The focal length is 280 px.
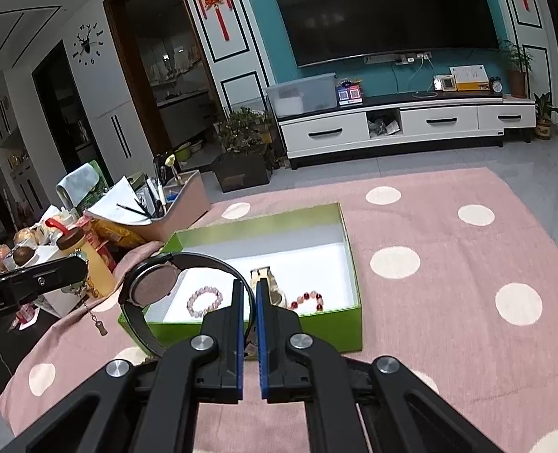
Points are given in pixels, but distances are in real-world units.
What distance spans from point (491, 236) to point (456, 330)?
0.190 meters

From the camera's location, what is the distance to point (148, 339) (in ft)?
0.399

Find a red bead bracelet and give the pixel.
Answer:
[308, 300]

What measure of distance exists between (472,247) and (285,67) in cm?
199.7

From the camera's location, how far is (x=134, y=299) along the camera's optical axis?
0.125 metres

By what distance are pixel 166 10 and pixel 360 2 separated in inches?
110.77

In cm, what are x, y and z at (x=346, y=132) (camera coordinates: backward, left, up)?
(-177.0, -46.2, 62.7)

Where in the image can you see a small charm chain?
(91, 307)

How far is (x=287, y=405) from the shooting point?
23.3cm

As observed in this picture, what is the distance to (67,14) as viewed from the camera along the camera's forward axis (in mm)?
1717

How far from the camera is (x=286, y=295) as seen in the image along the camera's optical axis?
0.369m

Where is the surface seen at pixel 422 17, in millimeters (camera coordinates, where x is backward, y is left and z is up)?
(-1371, -1076, 1452)

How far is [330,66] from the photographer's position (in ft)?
5.961

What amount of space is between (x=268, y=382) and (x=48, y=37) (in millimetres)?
4030

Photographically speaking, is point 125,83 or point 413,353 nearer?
point 413,353

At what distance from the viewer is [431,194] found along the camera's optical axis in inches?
18.91

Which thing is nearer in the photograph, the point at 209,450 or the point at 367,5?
the point at 209,450

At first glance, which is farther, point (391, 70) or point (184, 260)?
point (391, 70)

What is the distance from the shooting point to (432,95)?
150.7 centimetres
